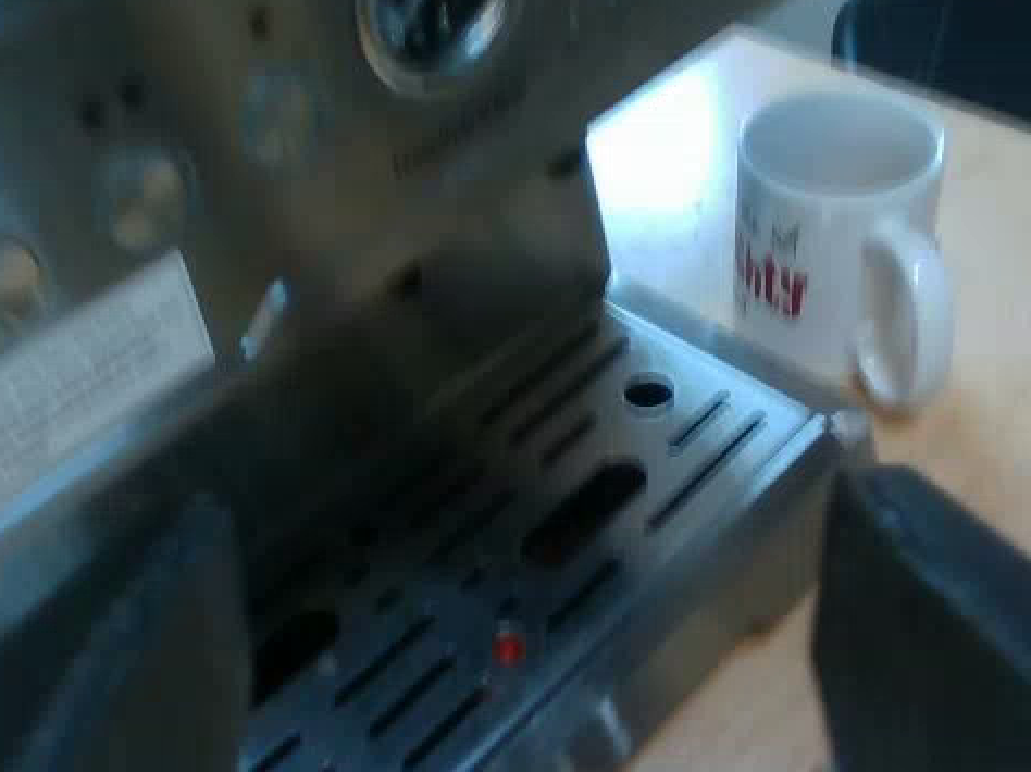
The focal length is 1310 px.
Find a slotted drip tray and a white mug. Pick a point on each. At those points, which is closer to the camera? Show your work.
Slotted drip tray: at (620, 490), depth ≈ 45.9 cm
White mug: at (845, 292), depth ≈ 52.6 cm
Compare the depths: 45.9 < 52.6
Closer to the camera: slotted drip tray
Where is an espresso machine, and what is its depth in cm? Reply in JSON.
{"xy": [205, 48], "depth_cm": 22.4}
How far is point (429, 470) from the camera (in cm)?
47.0
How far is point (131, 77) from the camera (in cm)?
21.5
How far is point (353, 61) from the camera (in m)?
0.25
